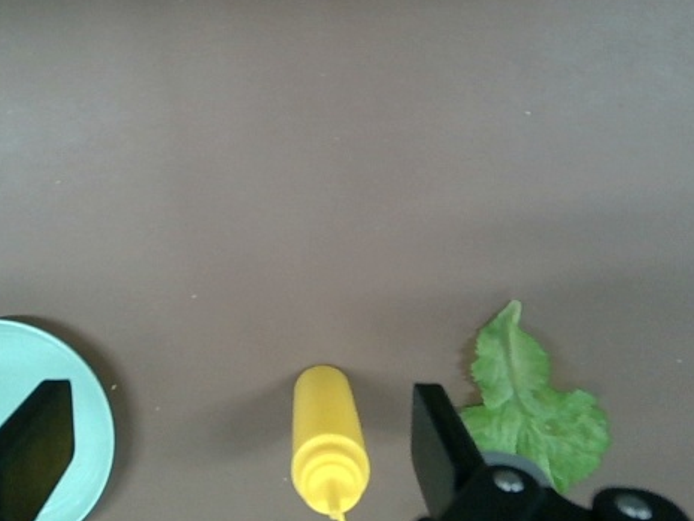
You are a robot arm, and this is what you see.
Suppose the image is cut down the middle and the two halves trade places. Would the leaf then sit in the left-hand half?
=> Yes.
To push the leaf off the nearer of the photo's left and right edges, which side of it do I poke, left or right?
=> Left.
